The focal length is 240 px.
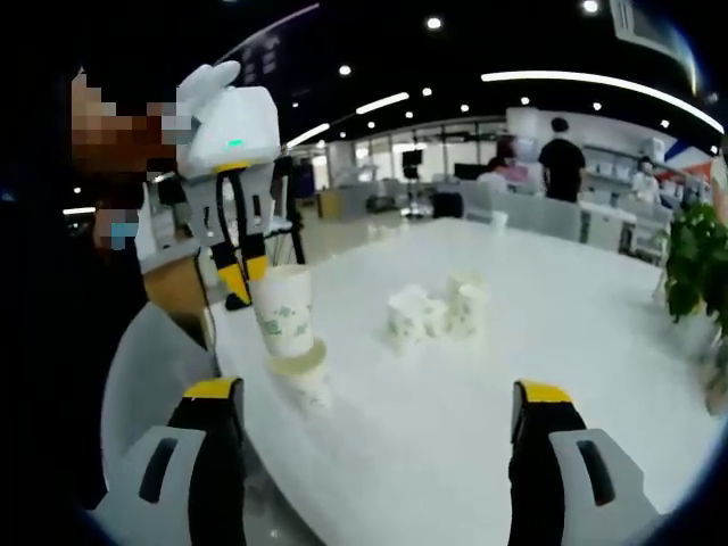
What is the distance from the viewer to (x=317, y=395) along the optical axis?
0.922 ft

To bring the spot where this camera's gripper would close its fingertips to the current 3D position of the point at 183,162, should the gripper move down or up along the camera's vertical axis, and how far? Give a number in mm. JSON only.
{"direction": "up", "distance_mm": 137}

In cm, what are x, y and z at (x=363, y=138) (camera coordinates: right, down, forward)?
(-30.7, -403.6, 632.2)

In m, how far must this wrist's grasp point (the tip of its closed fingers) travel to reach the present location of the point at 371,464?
0.174

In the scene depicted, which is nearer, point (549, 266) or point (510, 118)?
point (549, 266)

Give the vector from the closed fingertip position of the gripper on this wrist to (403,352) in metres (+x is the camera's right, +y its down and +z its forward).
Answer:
(0.038, 0.073, 0.259)

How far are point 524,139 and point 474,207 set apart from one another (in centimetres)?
143.6

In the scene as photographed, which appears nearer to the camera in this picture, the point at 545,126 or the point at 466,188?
the point at 466,188

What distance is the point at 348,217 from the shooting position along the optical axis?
6.081 m

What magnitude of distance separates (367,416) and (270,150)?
307 millimetres

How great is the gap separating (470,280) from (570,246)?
790mm

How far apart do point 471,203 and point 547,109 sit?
4151 mm

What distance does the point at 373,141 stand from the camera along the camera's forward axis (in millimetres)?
6291

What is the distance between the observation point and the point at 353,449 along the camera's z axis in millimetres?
227

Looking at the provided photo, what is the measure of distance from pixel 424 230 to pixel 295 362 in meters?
0.975

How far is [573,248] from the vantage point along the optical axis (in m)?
0.768

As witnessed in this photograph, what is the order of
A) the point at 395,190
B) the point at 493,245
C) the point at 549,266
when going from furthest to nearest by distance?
1. the point at 395,190
2. the point at 493,245
3. the point at 549,266

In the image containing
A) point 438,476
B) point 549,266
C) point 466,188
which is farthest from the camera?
point 466,188

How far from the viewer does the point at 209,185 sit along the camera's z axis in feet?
0.567

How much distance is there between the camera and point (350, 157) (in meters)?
6.467

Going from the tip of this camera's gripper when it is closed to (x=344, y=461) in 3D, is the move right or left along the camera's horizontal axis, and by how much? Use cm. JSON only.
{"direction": "left", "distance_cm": 4.5}

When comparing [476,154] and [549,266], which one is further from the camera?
[476,154]

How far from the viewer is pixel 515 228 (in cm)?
107.3

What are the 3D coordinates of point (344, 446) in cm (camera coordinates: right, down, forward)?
(-3.5, 20.2, 23.1)

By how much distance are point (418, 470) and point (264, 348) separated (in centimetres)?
34.4

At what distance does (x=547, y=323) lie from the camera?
0.390 m

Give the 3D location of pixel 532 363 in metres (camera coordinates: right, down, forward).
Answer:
(0.255, 0.142, 0.309)
